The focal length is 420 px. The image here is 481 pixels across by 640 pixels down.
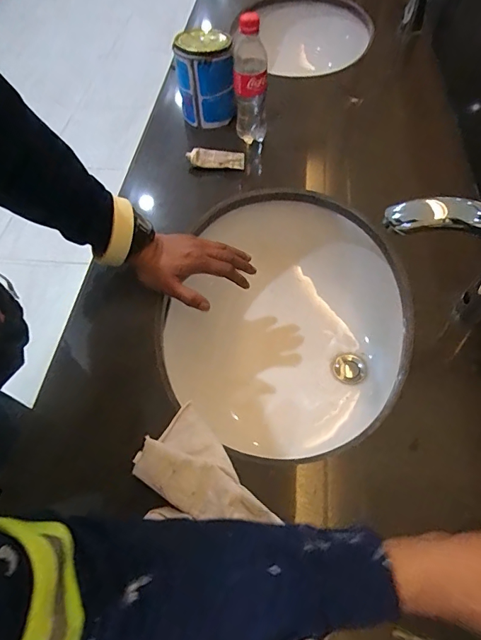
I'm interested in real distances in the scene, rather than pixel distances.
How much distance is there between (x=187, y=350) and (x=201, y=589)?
1.402 feet

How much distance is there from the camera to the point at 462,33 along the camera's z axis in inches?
40.13

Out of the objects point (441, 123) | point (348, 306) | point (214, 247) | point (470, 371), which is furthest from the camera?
point (441, 123)

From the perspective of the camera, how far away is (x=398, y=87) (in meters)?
1.11

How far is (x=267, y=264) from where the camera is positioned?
82.2cm

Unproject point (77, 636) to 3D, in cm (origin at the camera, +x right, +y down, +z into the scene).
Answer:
(-10.1, 19.6, 26.0)

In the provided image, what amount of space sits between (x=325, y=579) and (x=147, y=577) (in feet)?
0.39

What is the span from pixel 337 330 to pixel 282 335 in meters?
0.10

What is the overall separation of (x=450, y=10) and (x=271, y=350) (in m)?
1.08

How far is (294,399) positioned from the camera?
0.68m

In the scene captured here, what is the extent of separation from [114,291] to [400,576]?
474 mm

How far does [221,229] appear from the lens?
0.82 m

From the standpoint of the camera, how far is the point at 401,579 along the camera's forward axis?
269 mm

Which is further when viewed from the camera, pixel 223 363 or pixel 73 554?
pixel 223 363

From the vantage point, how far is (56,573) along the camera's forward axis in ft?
0.85

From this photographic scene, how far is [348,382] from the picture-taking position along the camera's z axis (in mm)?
709

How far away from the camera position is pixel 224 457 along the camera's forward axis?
45.1 cm

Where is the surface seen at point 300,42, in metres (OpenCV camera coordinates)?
(0.172, -0.791, 1.198)

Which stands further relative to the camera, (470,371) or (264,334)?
(264,334)

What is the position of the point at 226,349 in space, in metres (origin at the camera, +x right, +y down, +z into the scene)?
(-0.023, 0.050, 0.713)

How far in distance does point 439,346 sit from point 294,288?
26.2 centimetres

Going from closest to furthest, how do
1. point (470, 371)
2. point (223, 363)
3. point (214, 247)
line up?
point (470, 371) → point (214, 247) → point (223, 363)

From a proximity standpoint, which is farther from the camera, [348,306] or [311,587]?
[348,306]
